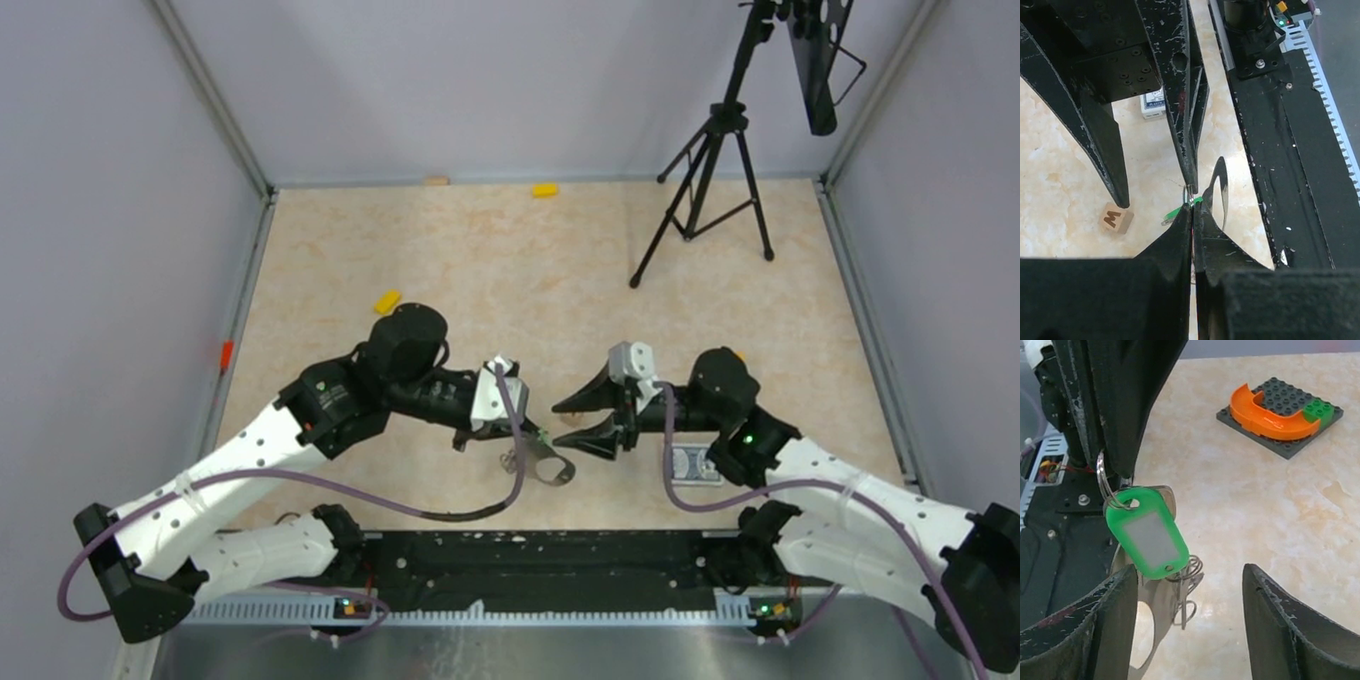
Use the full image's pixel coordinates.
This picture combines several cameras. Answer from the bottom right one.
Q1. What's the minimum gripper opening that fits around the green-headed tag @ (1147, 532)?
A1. Approx. 2.1cm

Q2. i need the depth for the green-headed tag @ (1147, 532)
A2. Approx. 14.3cm

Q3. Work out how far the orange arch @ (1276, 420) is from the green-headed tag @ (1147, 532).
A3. Approx. 40.0cm

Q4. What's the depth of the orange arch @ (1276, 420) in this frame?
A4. Approx. 50.0cm

